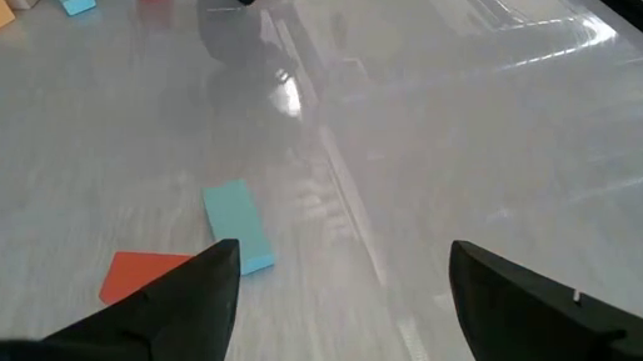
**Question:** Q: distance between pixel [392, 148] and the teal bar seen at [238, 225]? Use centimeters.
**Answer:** 12.8 cm.

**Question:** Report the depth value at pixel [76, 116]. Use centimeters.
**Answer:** 33.1 cm.

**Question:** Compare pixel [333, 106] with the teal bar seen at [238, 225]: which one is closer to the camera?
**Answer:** The teal bar seen at [238, 225].

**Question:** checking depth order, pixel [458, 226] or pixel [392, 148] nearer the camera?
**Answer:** Pixel [458, 226].

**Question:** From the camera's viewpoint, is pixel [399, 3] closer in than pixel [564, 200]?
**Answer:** No.

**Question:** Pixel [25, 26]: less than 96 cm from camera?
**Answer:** Yes.

